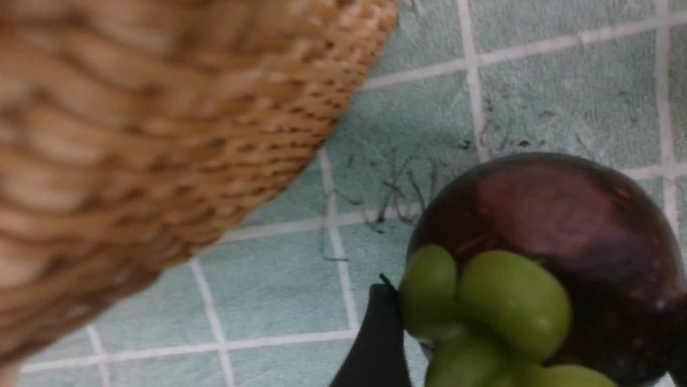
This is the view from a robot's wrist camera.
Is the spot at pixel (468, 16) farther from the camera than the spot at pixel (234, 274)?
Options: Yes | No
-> No
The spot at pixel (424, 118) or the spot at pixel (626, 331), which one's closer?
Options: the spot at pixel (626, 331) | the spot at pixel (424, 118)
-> the spot at pixel (626, 331)
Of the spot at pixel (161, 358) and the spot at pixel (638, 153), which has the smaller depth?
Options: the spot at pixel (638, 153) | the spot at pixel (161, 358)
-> the spot at pixel (638, 153)
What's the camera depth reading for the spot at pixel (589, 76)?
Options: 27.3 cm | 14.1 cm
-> 14.1 cm
